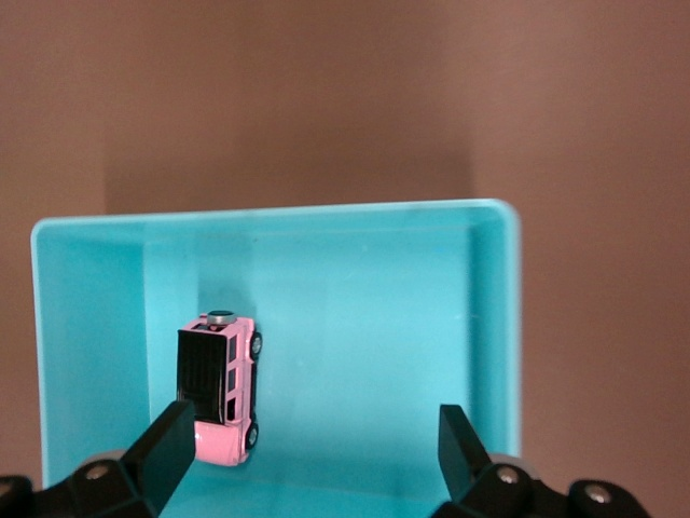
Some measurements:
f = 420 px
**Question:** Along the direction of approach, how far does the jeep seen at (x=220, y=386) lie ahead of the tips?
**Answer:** The jeep seen at (x=220, y=386) is 5.2 inches ahead.

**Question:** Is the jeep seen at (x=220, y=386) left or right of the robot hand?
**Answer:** Easy: left.

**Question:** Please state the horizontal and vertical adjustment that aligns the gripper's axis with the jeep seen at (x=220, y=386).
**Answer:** Go 3.1 inches left and 1.8 inches down.

